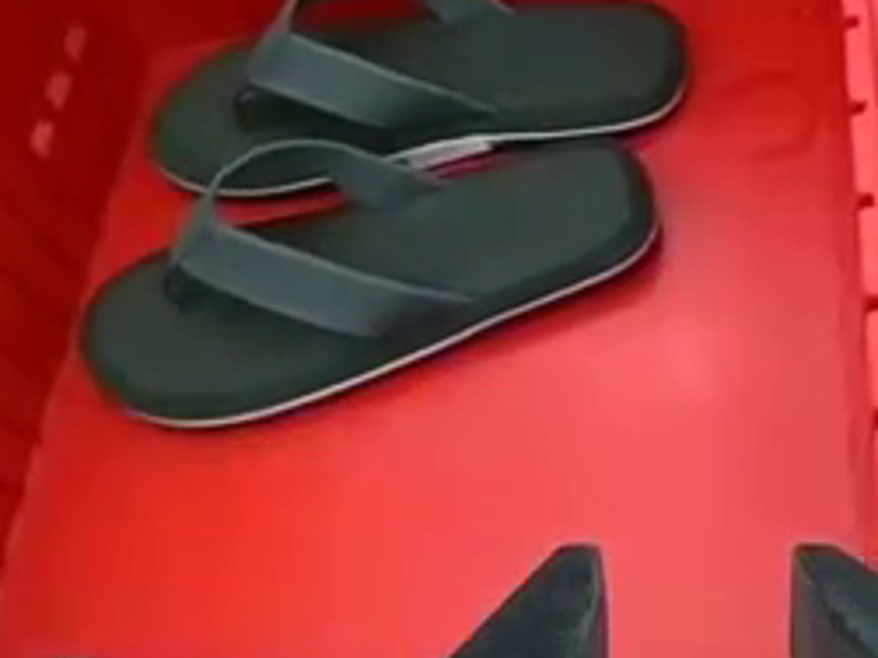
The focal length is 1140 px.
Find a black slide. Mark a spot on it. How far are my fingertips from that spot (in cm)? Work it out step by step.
Where the fingertips would meet: pixel (698, 584), depth ≈ 11.0 cm
Black slide: pixel (271, 316), depth ≈ 52.9 cm
Forward = object depth - fingertip depth = 52.9 - 11.0 = 41.9 cm
Right of the fingertips ≈ -16.1 cm
Down from the fingertips ≈ -5.2 cm
Total distance = √(forward² + right² + down²) = √(41.9² + (-16.1)² + (-5.2)²) = 45.2 cm
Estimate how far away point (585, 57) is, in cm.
56.7
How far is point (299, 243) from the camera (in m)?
0.54
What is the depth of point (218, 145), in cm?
59.4
